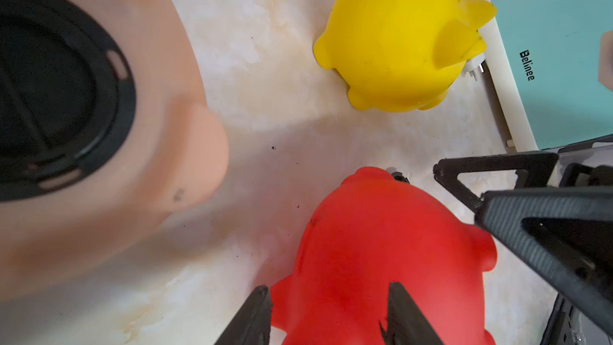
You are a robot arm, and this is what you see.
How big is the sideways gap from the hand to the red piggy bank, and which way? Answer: Should be 2.5 centimetres right.
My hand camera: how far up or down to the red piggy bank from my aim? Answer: Approximately 0.4 centimetres up.
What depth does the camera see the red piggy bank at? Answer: 11.6 centimetres or so.
